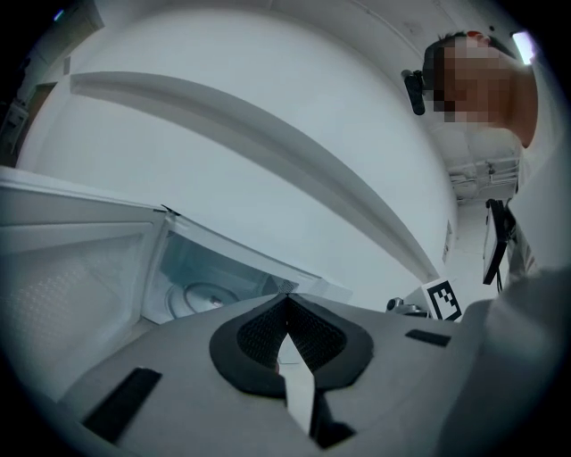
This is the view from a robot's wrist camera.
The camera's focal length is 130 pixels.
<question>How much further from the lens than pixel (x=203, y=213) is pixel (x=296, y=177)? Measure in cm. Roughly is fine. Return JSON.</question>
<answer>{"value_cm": 7}</answer>
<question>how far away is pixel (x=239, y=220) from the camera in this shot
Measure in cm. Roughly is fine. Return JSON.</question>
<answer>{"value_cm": 39}</answer>
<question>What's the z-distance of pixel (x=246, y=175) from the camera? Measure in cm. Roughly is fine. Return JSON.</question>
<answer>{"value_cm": 39}</answer>
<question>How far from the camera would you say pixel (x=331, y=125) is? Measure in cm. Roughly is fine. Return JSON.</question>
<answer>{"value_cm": 40}</answer>
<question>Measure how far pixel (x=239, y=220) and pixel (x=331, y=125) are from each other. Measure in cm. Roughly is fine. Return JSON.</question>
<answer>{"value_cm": 45}</answer>
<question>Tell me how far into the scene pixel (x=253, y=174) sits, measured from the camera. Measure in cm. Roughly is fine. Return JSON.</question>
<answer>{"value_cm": 40}</answer>
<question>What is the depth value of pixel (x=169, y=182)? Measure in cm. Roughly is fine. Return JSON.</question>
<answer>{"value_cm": 33}</answer>
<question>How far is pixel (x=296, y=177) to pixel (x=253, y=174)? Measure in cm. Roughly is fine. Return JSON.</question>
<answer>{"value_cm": 14}</answer>
